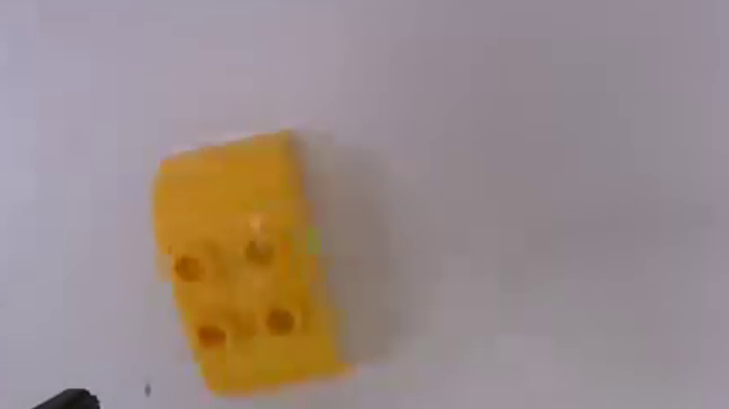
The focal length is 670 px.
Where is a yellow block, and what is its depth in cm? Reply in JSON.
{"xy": [237, 240], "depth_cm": 13.8}
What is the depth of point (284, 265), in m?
0.139
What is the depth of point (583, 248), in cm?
16.0
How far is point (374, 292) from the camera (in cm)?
16.3
